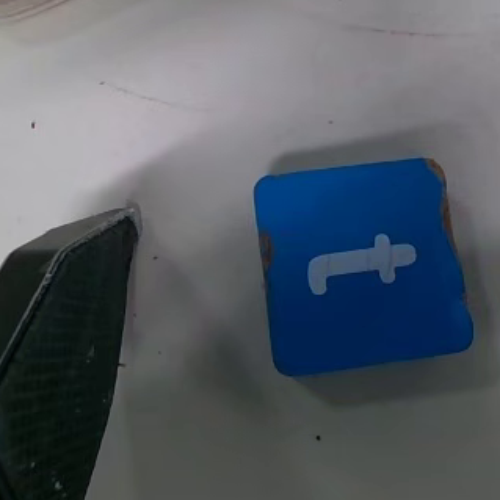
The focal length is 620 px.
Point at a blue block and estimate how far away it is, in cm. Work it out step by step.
Position in the image: (362, 271)
Edge pixels: (348, 166), (375, 362)
Span in the image = √((375 - 348)² + (362 - 166)²) = 198 px
Real span ≈ 2.9 cm
Depth = focal length × real span / span in the image = 620 × 2.9 / 198 = 9.1 cm
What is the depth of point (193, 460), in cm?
9.9
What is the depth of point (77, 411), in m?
0.074
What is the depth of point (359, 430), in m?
0.101
